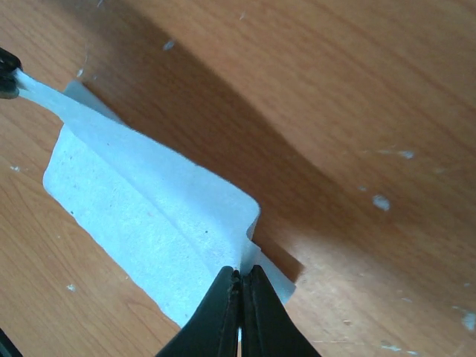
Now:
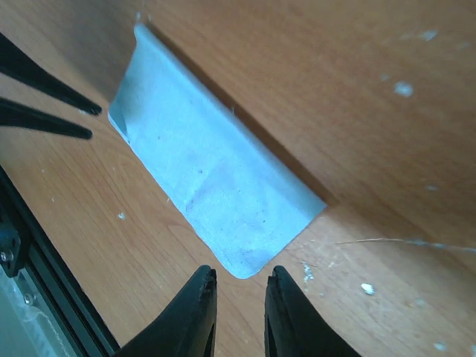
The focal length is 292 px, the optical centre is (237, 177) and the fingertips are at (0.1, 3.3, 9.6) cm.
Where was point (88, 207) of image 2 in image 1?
[29, 273]
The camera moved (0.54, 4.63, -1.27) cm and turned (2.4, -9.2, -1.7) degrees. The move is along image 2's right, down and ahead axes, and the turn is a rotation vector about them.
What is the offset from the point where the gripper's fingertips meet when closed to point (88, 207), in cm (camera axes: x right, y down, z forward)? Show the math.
Match in image 1: (29, 273)
Lens distortion: small
Corrected for the turn = (29, 273) rotated by (-2.4, 9.2, 1.7) degrees = (88, 272)
Parallax in y = 272 - 207 = 65 px
Pixels from centre = 272 - 177 = 95 px
Depth = (focal length * move down - pixels from centre * move ahead) / parallax = (292 * 4.63 - 95 * (-1.27)) / 65 = (1351.96 - (-120.65)) / 65 = 1472.61 / 65 = 22.7 cm
Right of the camera = (x - centre x) * depth / focal length = (88 - 237) * 22.7 / 292 = -11.6 cm
Down from the camera = (y - centre y) * depth / focal length = (207 - 177) * 22.7 / 292 = 2.3 cm
Offset = (right, down, depth) - fingertips = (-11.6, 2.3, 22.7) - (0.1, 3.3, 9.6) = (-11.7, -1.0, 13.1) cm
Between the fingers? no
